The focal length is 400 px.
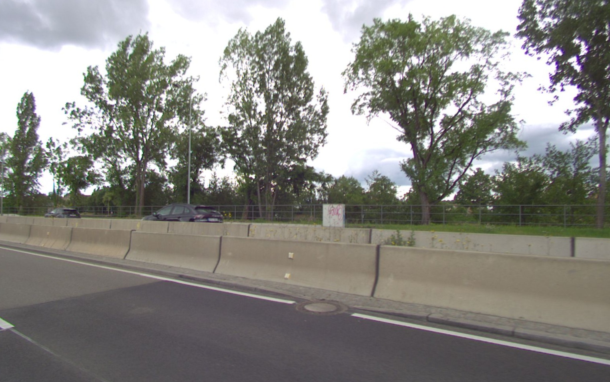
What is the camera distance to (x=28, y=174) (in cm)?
6398

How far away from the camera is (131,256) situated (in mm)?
9555

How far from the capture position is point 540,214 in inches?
1112

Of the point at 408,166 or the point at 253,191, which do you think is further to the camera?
the point at 253,191

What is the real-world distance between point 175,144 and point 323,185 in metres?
16.3

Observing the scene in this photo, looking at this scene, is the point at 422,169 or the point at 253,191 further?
the point at 253,191

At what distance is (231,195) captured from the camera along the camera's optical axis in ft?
141

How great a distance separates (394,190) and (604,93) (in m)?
15.9

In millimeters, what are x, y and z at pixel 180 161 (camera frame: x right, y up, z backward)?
(-15720, 3634, -49296)

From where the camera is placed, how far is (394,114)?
98.2ft

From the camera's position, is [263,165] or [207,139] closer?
[263,165]

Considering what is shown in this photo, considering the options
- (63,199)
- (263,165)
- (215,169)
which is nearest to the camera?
(263,165)

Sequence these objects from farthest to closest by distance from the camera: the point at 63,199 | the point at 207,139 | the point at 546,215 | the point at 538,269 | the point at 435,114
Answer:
the point at 63,199, the point at 207,139, the point at 435,114, the point at 546,215, the point at 538,269

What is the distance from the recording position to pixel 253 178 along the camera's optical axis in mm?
37986

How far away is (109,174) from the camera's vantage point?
4707 cm

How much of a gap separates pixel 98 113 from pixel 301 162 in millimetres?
27098

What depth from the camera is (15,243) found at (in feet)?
42.7

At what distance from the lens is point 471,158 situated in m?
31.4

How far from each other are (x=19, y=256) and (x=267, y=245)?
23.9 feet

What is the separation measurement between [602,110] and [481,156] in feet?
27.7

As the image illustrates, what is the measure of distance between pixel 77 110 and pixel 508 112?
42.0 m

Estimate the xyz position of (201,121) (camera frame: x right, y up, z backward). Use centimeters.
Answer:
(-1218, 799, -4633)

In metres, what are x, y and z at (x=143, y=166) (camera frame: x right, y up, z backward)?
(-19.15, 2.83, -45.99)
